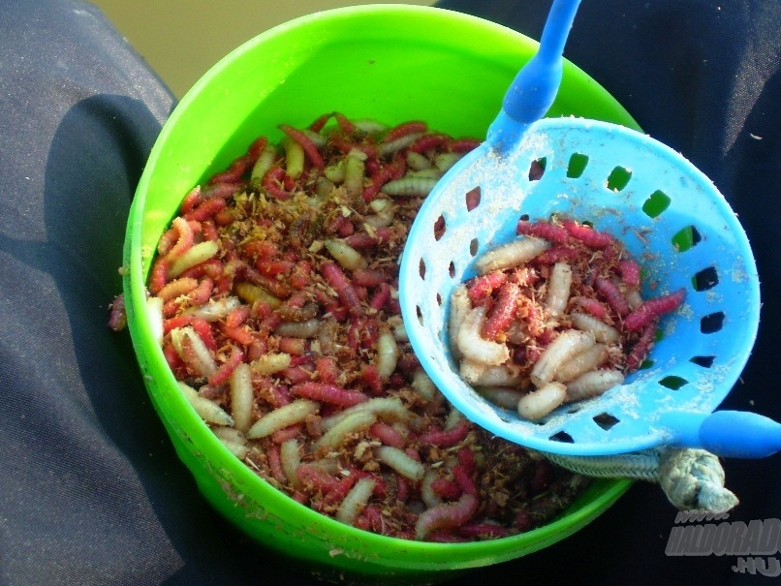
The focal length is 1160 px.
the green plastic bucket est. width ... 103 mm.
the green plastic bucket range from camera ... 228 mm.
